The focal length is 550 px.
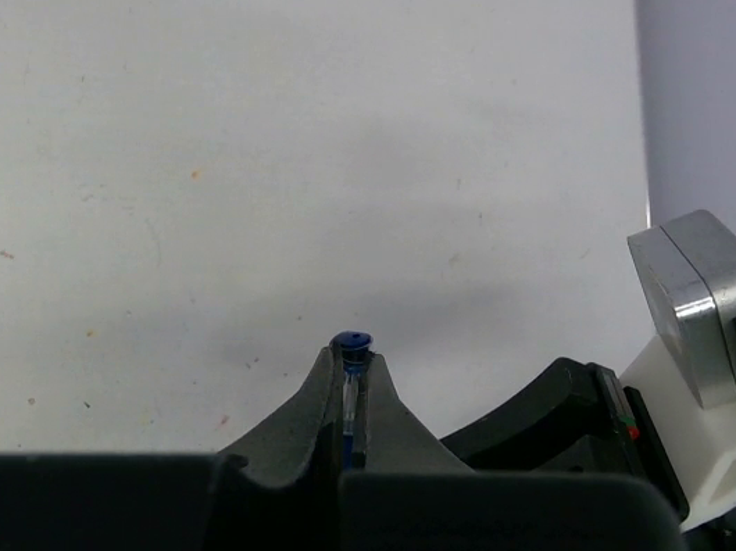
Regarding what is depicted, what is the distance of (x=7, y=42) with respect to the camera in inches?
11.06

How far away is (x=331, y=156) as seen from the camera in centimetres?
38.3

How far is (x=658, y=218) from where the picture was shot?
665 millimetres

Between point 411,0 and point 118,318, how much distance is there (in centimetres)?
31.9

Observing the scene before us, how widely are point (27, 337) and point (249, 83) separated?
0.646ft

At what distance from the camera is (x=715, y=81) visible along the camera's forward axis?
603 mm

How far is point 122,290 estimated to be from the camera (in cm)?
30.6

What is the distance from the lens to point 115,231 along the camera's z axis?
12.01 inches

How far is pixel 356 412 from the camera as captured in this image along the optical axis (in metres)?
0.099

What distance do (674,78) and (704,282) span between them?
24.61 inches

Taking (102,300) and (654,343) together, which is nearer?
(654,343)

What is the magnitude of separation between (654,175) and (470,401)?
40.9 centimetres

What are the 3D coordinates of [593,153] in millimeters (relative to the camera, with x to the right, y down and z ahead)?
(233, -126, 558)

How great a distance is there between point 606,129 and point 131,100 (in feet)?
1.534

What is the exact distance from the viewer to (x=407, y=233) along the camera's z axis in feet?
1.374

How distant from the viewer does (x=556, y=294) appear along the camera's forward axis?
20.36 inches

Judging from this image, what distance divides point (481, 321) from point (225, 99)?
0.866 feet

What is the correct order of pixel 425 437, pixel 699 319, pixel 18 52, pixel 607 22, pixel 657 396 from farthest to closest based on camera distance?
pixel 607 22
pixel 18 52
pixel 657 396
pixel 699 319
pixel 425 437

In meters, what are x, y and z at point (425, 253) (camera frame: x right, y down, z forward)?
(0.045, -0.017, 0.428)

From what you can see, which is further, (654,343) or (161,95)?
(161,95)

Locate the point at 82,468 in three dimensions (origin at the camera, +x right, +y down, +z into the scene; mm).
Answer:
(-18, 12, 34)

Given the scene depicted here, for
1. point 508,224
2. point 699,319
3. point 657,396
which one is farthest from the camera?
point 508,224

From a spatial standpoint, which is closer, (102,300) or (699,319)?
(699,319)
